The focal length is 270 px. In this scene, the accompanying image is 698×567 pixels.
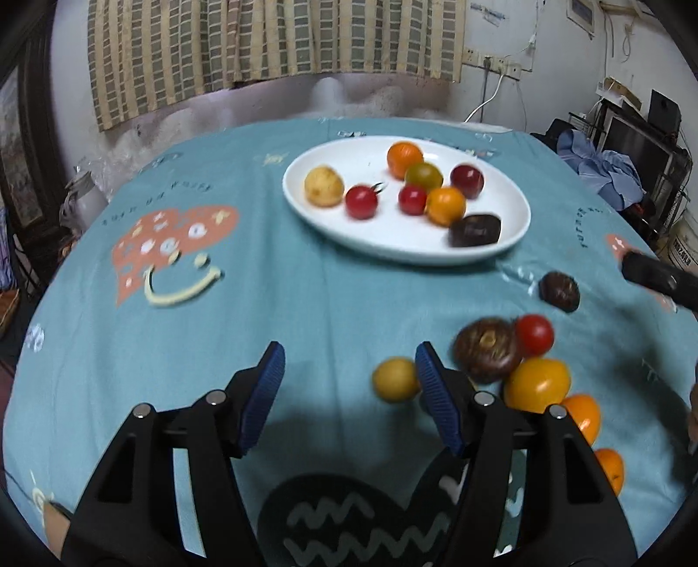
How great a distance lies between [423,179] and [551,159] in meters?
0.399

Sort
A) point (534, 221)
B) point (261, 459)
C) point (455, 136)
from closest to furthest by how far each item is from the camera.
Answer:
point (261, 459) < point (534, 221) < point (455, 136)

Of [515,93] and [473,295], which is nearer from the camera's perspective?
[473,295]

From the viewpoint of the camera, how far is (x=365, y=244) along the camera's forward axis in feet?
0.586

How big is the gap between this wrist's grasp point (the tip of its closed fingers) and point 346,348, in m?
0.025

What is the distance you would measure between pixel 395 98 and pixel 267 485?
1.168m

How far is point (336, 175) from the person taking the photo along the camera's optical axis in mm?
239

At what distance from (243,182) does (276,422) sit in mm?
266

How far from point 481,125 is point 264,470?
0.773 m

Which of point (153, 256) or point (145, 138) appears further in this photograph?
point (145, 138)

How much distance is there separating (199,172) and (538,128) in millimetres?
1502

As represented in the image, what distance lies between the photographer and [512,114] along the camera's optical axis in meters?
0.932

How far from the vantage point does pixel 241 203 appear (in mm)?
251

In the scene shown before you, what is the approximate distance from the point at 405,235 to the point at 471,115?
0.998 meters

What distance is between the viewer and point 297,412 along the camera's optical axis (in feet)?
0.417

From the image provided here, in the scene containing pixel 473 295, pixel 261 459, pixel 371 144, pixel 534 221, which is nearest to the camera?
pixel 261 459

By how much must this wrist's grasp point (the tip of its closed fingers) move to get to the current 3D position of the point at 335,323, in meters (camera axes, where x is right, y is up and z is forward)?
(-0.007, 0.006, 0.036)

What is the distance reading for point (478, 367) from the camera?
127mm

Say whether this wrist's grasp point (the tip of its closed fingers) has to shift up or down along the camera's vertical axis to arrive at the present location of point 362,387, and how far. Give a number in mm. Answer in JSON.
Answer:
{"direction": "down", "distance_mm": 26}

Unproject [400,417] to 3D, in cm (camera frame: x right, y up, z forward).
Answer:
(2.8, -7.4, 12.6)

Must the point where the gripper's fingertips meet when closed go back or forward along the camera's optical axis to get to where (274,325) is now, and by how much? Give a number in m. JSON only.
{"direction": "forward", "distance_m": 0.032}

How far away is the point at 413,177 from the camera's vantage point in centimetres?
25.4

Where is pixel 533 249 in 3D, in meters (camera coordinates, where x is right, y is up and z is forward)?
(0.185, 0.028, 0.218)

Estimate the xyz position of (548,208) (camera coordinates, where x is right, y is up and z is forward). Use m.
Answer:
(0.260, 0.089, 0.266)

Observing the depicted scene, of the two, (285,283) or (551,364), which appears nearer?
(551,364)

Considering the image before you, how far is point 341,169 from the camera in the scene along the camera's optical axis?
1.012ft

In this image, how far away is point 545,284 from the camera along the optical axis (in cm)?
17.5
